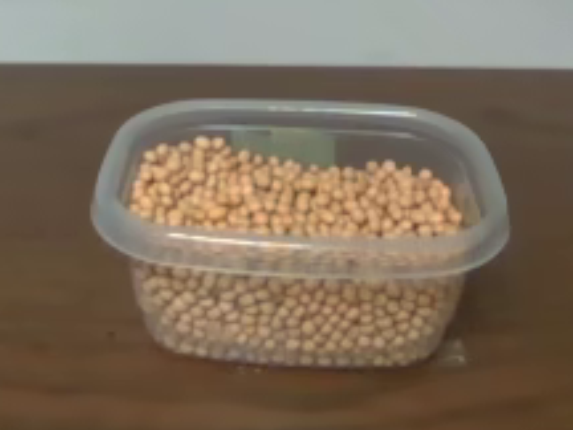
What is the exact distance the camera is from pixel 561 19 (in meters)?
0.62

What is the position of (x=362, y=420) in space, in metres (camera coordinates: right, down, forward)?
(0.028, 0.078, 0.333)

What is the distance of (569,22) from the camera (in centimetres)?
62.4

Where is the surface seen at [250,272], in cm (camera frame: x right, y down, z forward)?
(-1.3, 2.0, 30.7)

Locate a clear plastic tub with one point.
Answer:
(301, 314)

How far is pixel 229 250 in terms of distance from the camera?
1.005ft

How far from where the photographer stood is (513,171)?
19.70 inches

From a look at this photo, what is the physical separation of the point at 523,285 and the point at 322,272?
0.14 metres

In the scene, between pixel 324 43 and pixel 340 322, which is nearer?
pixel 340 322

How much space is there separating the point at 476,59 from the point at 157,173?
0.35 meters

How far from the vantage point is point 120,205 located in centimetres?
31.9

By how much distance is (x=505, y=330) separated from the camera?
0.38 metres

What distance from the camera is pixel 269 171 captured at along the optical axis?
14.92 inches

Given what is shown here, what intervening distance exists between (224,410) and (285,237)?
0.250ft

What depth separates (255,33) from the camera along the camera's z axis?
611mm

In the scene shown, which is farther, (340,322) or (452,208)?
(452,208)

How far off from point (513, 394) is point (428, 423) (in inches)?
1.54

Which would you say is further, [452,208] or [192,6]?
[192,6]
